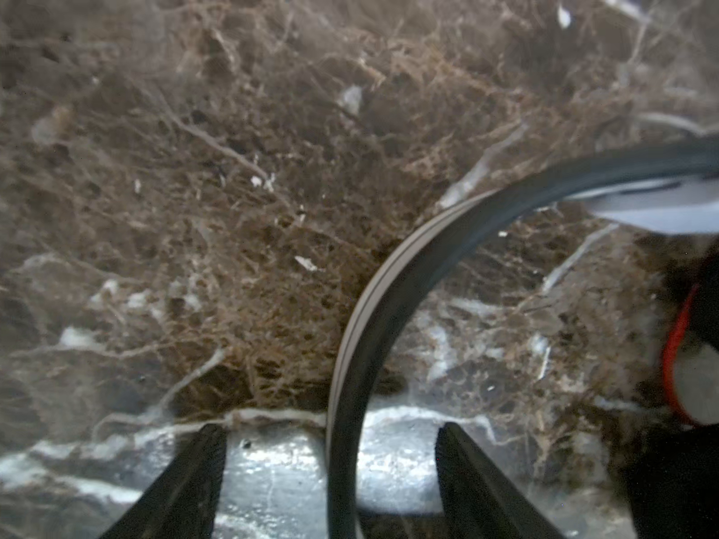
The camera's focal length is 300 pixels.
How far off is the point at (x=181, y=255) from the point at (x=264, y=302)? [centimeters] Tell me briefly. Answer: Roughly 2.8 centimetres.
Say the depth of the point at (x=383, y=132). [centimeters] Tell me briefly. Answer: Approximately 9.9 centimetres.
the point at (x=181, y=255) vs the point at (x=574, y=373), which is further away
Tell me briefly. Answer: The point at (x=574, y=373), it's more distant.
